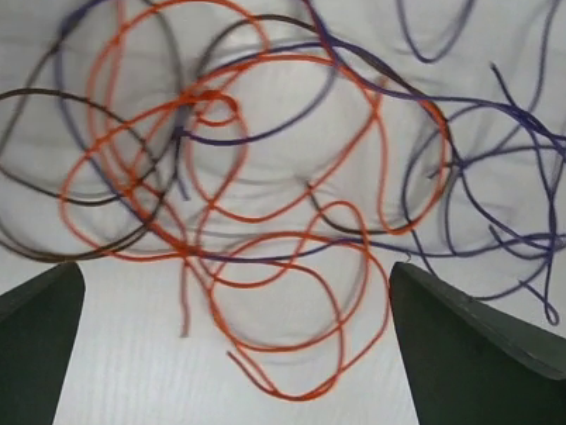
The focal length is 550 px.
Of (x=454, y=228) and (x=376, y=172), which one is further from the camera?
(x=454, y=228)

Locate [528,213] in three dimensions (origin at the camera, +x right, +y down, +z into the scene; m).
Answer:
(0.122, 0.000, 0.284)

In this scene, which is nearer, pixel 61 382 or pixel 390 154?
pixel 61 382

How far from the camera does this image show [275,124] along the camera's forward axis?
0.720 ft

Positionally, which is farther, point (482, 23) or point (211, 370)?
point (211, 370)

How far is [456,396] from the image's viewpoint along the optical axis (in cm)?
10.6

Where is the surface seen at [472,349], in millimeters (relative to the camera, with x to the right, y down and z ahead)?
(33, 24, 100)

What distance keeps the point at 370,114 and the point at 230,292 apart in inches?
3.81

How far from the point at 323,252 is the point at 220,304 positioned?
51mm

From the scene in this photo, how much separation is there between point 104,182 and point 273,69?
7.7cm

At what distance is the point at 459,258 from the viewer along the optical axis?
280 millimetres

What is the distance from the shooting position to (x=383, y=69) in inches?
8.91

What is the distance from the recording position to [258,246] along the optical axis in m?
0.239

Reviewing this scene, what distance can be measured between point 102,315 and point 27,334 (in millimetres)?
123

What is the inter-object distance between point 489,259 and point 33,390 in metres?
0.236

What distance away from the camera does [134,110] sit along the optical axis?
0.199 m

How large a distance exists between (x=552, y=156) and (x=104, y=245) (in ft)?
0.699

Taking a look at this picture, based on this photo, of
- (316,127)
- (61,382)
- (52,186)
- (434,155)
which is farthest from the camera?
(434,155)

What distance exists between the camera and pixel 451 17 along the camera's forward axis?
0.748ft

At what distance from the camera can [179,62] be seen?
19.8 centimetres

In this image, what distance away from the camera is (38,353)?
0.371 ft

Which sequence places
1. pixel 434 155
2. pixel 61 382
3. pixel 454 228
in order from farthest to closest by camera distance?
pixel 454 228
pixel 434 155
pixel 61 382

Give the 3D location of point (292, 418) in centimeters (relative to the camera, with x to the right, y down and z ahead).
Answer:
(0.4, 10.6, 28.6)
